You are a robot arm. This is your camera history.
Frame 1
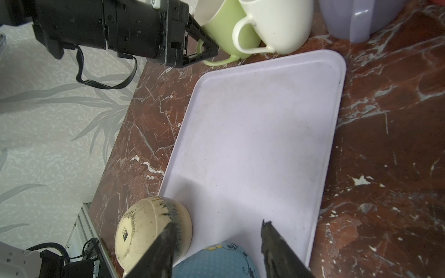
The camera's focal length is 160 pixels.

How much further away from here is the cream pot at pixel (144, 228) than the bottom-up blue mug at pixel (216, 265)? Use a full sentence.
Seen from the camera, the cream pot at pixel (144, 228) lies further off than the bottom-up blue mug at pixel (216, 265) by about 47 mm.
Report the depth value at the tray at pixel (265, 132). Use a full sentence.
The photo places the tray at pixel (265, 132) at a depth of 230 mm.
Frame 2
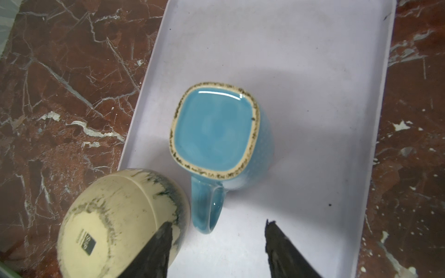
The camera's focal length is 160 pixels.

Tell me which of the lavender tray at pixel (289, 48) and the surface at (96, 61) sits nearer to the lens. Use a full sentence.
Of the lavender tray at pixel (289, 48) and the surface at (96, 61), the shallower in depth is the lavender tray at pixel (289, 48).
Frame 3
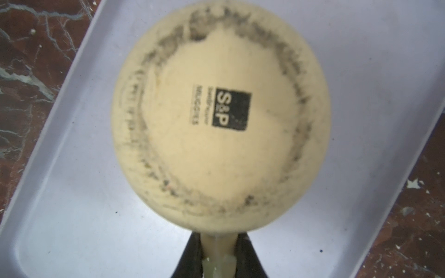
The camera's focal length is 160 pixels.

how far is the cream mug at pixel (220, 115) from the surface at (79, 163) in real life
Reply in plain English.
Straight-line distance, the surface at (79, 163) to the cream mug at pixel (220, 115): 149 mm.
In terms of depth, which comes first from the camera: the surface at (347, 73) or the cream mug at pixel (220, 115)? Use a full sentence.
Measured from the camera, the closer of the surface at (347, 73) and the cream mug at pixel (220, 115) is the cream mug at pixel (220, 115).
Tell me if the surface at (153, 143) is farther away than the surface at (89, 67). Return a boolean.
False
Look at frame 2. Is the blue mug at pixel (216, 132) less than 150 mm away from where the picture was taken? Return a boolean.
True
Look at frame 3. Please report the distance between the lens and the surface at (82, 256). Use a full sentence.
The surface at (82, 256) appears at a camera distance of 138 mm.
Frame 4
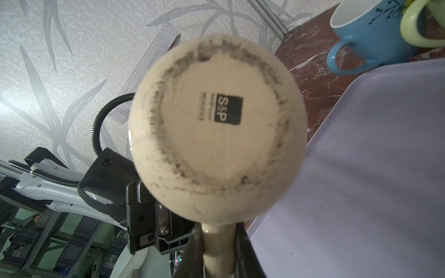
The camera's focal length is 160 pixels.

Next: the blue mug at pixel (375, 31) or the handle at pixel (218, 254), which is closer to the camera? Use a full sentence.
The nearer to the camera, of the blue mug at pixel (375, 31) and the handle at pixel (218, 254), is the handle.
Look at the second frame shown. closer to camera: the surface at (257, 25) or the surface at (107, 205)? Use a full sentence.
From the camera's viewpoint, the closer of the surface at (257, 25) and the surface at (107, 205) is the surface at (107, 205).
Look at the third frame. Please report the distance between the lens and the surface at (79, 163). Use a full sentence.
The surface at (79, 163) appears at a camera distance of 135 mm.
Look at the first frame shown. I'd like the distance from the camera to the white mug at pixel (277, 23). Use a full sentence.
The photo places the white mug at pixel (277, 23) at a depth of 194 mm.
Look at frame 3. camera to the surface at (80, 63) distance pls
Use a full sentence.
Measured from the camera, the surface at (80, 63) is 123 mm away.
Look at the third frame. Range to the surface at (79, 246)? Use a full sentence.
The photo places the surface at (79, 246) at a depth of 137 mm.
